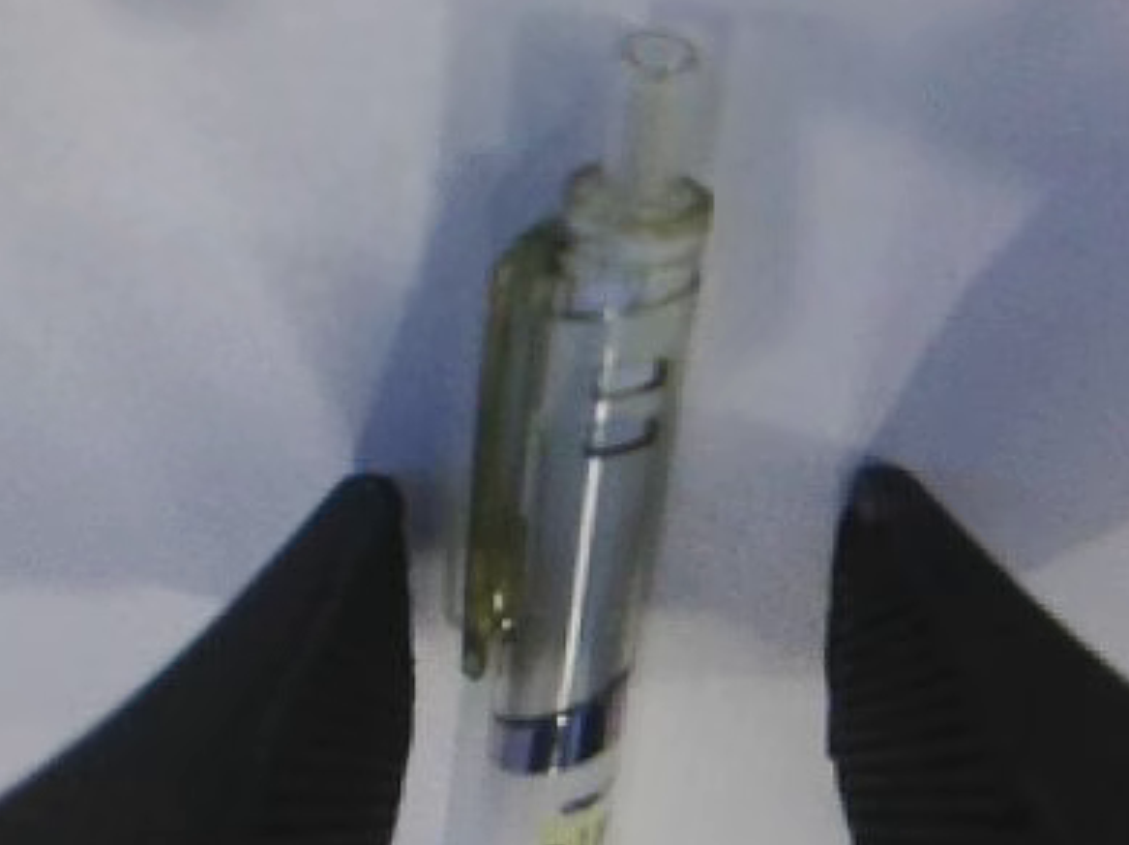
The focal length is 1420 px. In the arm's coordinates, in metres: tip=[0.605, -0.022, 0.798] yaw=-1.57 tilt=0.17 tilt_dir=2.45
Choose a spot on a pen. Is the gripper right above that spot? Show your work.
Pen: pixel (579, 503)
Going straight down, the gripper lands at: (615, 512)
Offset right in the image ≈ -0.002 m
Offset up in the image ≈ 0.008 m
Image right, in the arm's axes = (cos(yaw), sin(yaw)) = (cos(-1.57), sin(-1.57)) = (0.001, -1.000)
Image up, in the arm's axes = (-sin(yaw), cos(yaw)) = (1.000, 0.001)
Move = offset right × image right + offset up × image up = -0.002 × (0.001, -1.000) + 0.008 × (1.000, 0.001) = (0.008, 0.002) m
Target = tip + move = (0.605, -0.022) + (0.008, 0.002) = (0.613, -0.020) m
Length of the move = √(0.008² + 0.002²) = 0.008 m
Lined up (within 0.02 m)? 0.008 < 0.02, so yes
